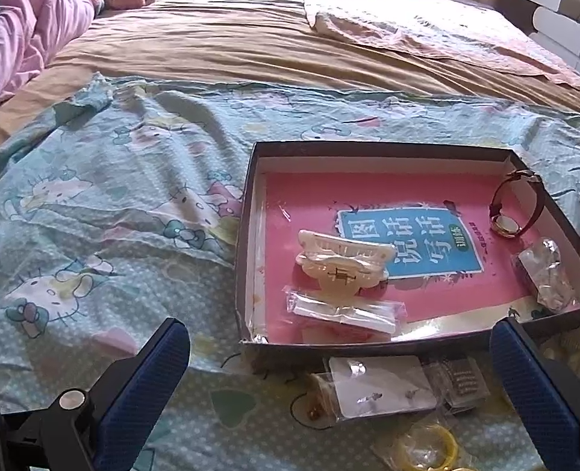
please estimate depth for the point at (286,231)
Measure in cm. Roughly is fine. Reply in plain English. The point at (286,231) sits 33cm from the camera.
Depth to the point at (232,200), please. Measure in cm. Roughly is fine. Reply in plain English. The distance from the camera to the point at (232,200) is 36cm.
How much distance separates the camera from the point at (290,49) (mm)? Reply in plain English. The depth of the point at (290,49) is 714mm.
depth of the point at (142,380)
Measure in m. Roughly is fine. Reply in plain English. The point at (142,380) lies at roughly 0.08m from the camera.
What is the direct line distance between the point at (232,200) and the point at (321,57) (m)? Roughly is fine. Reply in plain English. The 3D distance between the point at (232,200) and the point at (321,57) comes to 0.46m.
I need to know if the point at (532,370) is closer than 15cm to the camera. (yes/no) Yes
